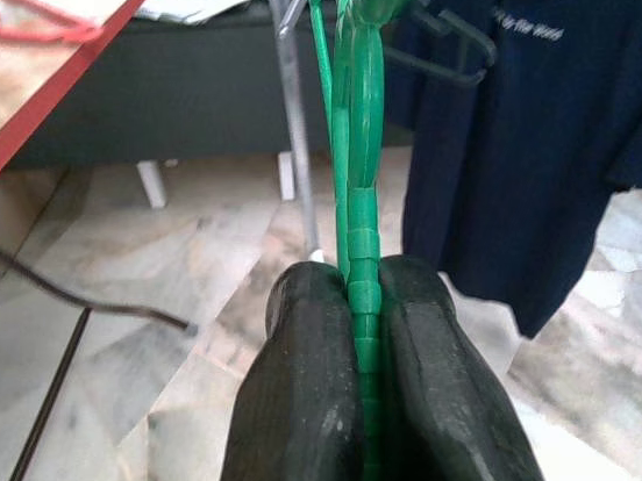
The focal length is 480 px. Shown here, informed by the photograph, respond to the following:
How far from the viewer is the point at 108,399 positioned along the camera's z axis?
0.894 m

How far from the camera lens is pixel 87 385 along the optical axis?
916 mm

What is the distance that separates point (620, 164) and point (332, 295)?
633 millimetres

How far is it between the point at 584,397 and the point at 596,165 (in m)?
0.507

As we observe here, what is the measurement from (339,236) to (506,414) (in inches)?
1.81

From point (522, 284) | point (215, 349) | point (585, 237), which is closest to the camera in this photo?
point (585, 237)

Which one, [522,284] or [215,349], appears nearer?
[522,284]

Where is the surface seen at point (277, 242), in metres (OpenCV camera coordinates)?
(-0.114, 0.007, 1.235)

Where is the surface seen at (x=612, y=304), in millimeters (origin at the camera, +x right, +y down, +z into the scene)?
(661, 147, 1057)

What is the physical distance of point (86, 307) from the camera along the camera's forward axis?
0.897m

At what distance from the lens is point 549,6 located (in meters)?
0.557

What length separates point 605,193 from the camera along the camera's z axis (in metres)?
0.630

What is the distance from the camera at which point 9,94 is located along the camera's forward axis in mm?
297

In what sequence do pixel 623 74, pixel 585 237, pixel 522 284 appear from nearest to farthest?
pixel 623 74 → pixel 585 237 → pixel 522 284

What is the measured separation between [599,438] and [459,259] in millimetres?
404

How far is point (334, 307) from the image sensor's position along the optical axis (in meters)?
0.072

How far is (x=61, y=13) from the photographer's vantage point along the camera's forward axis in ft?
1.259

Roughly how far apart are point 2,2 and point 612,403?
1.084m

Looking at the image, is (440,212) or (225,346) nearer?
(440,212)

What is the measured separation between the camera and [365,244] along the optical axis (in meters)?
0.085

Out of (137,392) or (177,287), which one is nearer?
(137,392)

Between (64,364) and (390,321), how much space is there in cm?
89.4

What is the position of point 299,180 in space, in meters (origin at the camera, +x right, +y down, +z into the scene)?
(-0.029, -0.081, 0.646)
